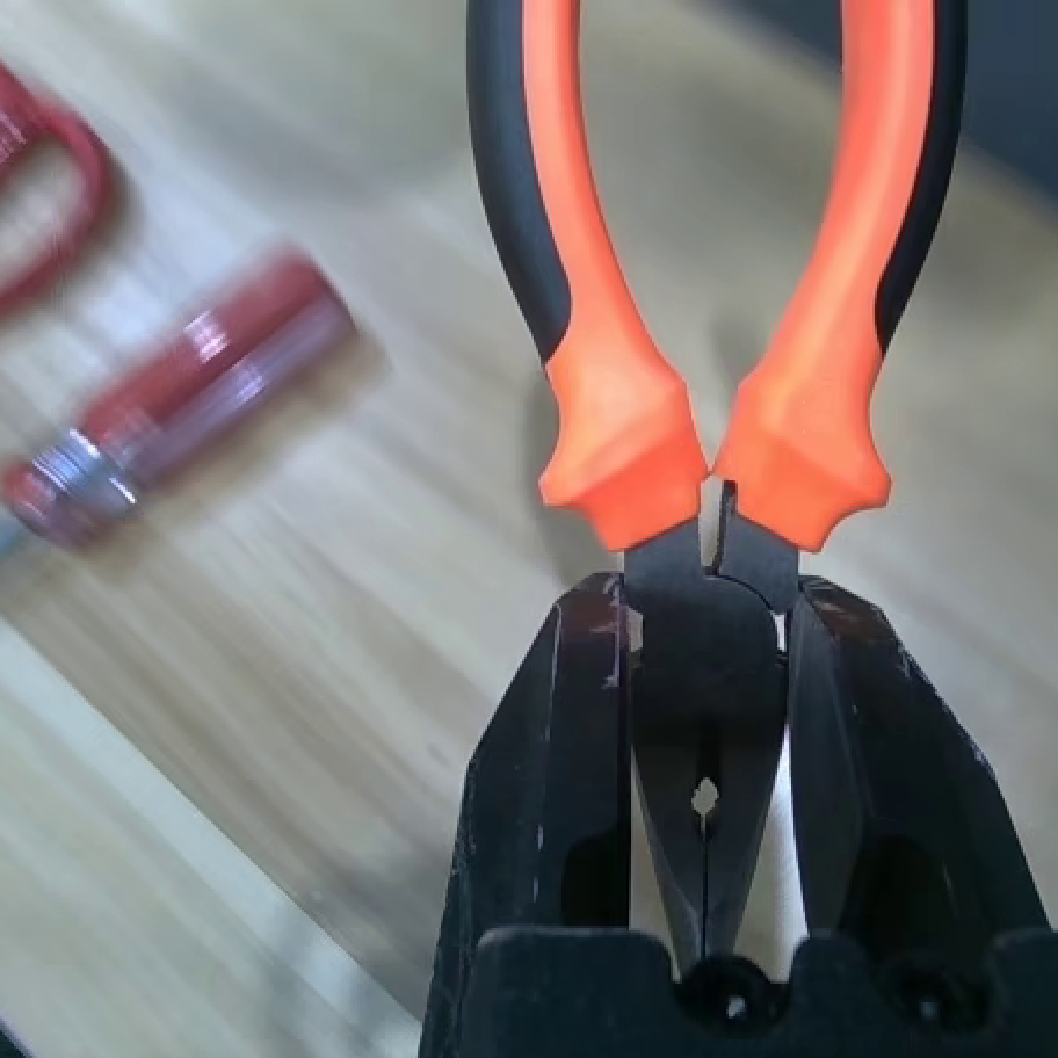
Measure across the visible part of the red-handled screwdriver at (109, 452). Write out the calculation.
Actual size ≈ 2.2 cm
Edge pixels: (81, 416), (144, 496)
Size in pixels = √((144 - 81)² + (496 - 416)²) = 102 px
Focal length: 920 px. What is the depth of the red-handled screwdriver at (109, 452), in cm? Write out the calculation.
Depth = focal length × actual size / size in pixels = 920 × 2.2 / 102 = 19.8 cm
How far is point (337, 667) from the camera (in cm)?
19.9
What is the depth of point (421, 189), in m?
0.241
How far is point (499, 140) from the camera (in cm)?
9.8
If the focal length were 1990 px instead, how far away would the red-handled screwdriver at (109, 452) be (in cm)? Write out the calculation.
Depth = focal length × actual size / size in pixels = 1990 × 2.2 / 102 = 42.9 cm
